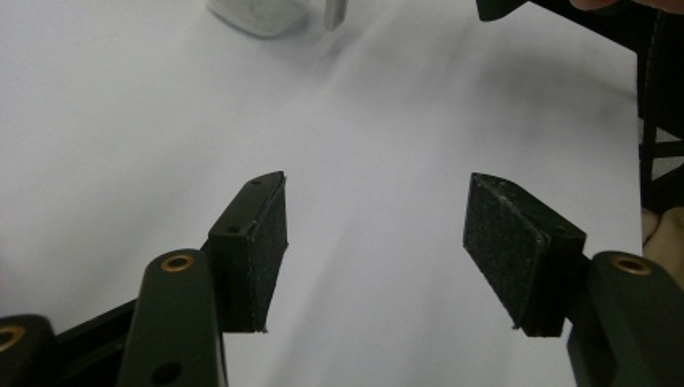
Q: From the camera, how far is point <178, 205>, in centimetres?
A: 19.6 cm
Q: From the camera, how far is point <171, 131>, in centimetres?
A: 21.8 cm
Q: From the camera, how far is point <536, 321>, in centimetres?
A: 7.6 cm
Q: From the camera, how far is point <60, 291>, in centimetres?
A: 16.3 cm
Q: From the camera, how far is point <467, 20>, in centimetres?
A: 34.8 cm
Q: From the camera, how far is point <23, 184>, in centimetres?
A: 18.3 cm
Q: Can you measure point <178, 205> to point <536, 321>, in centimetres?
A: 18.1 cm
